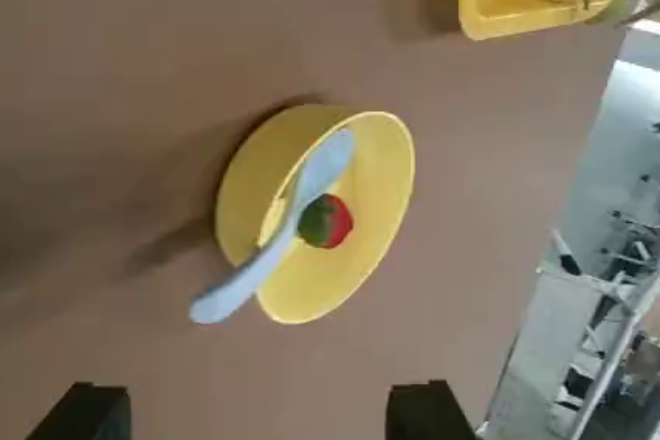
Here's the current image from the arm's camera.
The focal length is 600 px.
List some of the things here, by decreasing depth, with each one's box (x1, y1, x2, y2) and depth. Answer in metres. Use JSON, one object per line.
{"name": "yellow bowl", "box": [215, 104, 414, 324], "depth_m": 0.342}
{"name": "red strawberry", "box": [297, 194, 353, 249], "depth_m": 0.332}
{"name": "light blue spoon", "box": [189, 129, 353, 324], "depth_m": 0.326}

